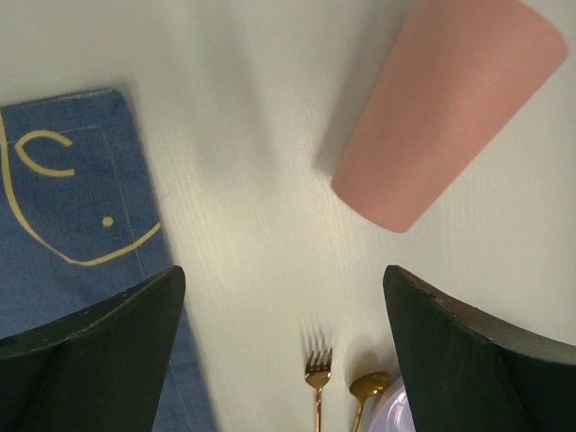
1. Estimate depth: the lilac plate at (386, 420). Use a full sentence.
Looking through the camera, the lilac plate at (386, 420) is about 35.7 cm away.
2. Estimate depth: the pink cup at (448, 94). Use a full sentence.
Looking through the camera, the pink cup at (448, 94) is about 18.5 cm away.
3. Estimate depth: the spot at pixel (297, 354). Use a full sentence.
Looking through the camera, the spot at pixel (297, 354) is about 32.0 cm away.
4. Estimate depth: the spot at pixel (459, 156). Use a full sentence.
Looking through the camera, the spot at pixel (459, 156) is about 20.0 cm away.
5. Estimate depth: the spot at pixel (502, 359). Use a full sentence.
Looking through the camera, the spot at pixel (502, 359) is about 6.7 cm away.
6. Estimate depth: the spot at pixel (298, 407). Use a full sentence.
Looking through the camera, the spot at pixel (298, 407) is about 34.1 cm away.
